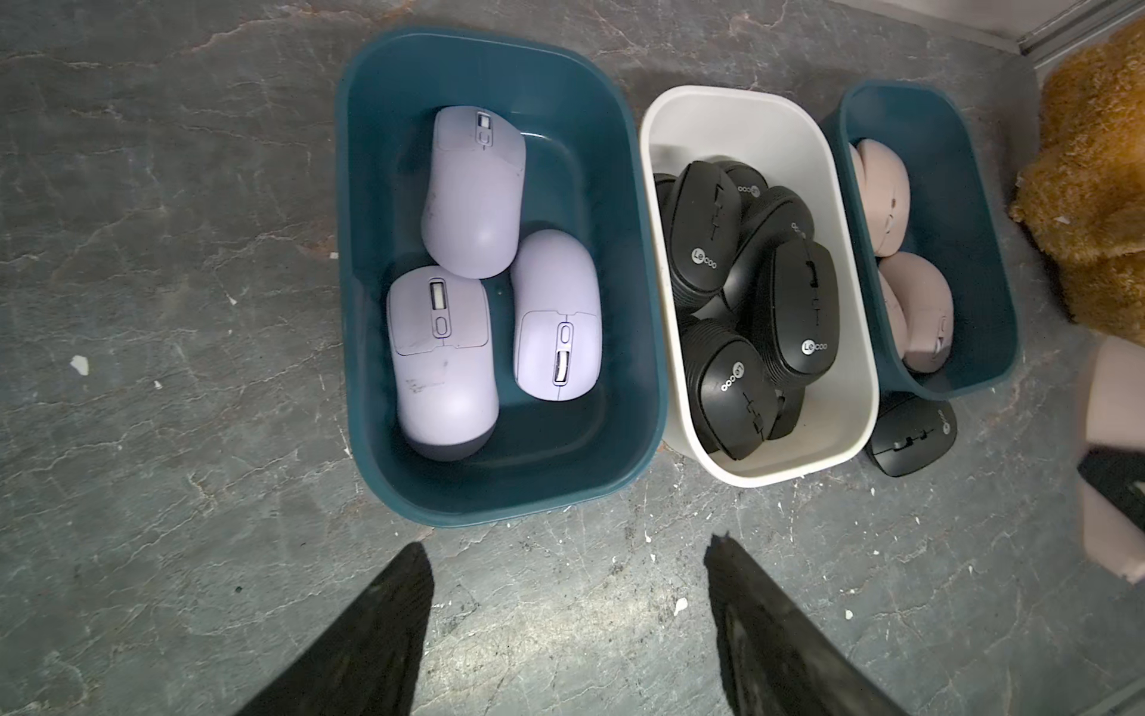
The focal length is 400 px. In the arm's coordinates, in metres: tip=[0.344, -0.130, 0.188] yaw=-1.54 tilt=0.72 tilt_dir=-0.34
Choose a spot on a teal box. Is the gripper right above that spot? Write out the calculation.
Teal box: pixel (495, 496)
Going straight down, the gripper lands at: (498, 487)
Offset right in the picture: about -0.002 m
Offset up in the picture: about -0.004 m
Picture right, in the arm's axes = (cos(yaw), sin(yaw)) = (cos(-1.54), sin(-1.54)) = (0.031, -1.000)
Picture up, in the arm's axes = (-sin(yaw), cos(yaw)) = (1.000, 0.031)
Move = offset right * picture right + offset up * picture up = -0.002 * (0.031, -1.000) + (-0.004) * (1.000, 0.031) = (-0.004, 0.002) m
Goal = tip + move = (0.344, -0.130) + (-0.004, 0.002) = (0.340, -0.128) m
Distance to move = sqrt((-0.004)^2 + 0.002^2) = 0.004 m
Lined up (within 0.02 m)? 0.004 < 0.02, so yes
